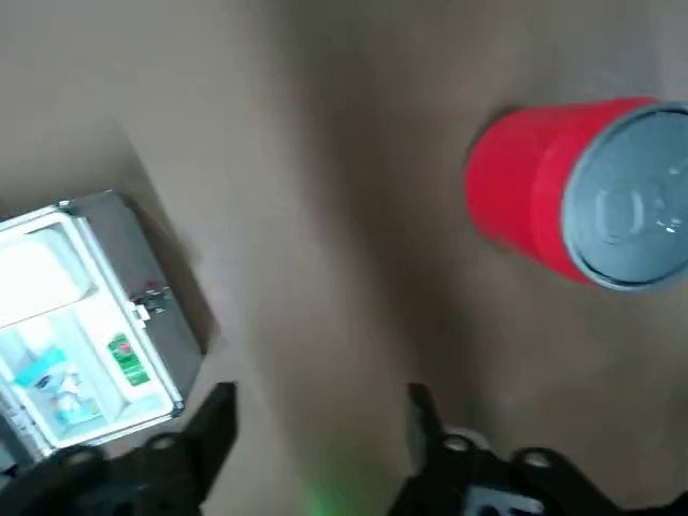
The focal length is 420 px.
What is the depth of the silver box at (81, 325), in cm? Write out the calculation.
Real size ≈ 26.2 cm
Endpoints: (42, 207), (119, 437)
Apparent size = √((119 − 42)² + (437 − 207)²) = 243 px
Distance from the camera = focal length × real size / apparent size = 420 × 26.2 / 243 = 45.3 cm
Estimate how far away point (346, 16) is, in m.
0.474
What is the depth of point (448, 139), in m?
0.526
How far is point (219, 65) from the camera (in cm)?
47.3
